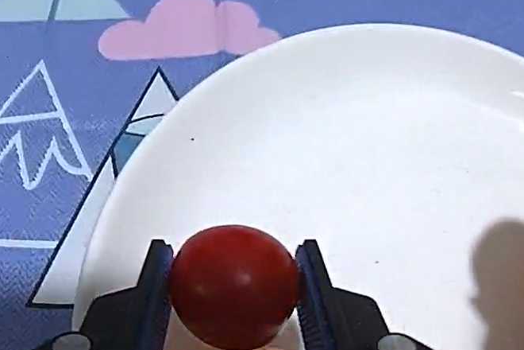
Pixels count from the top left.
Query: Taking the white plate near 399,129 as the fixed target, in which direction, right or left, must the red tomato near 234,288 travel within the frame?
(a) right
(b) left
Result: a
Query: Is a gripper opening of 1 cm wide enough to fit around the red tomato near 234,288?
(a) Yes
(b) No
Result: b
Query: Select up or down. In the frame, which way is the white plate near 399,129 from the red tomato near 234,288?
(a) up
(b) down
Result: a
Query: If the white plate near 399,129 were pushed to the red tomato near 234,288, would it move closer to the viewer or farther from the viewer?
(a) farther
(b) closer
Result: b
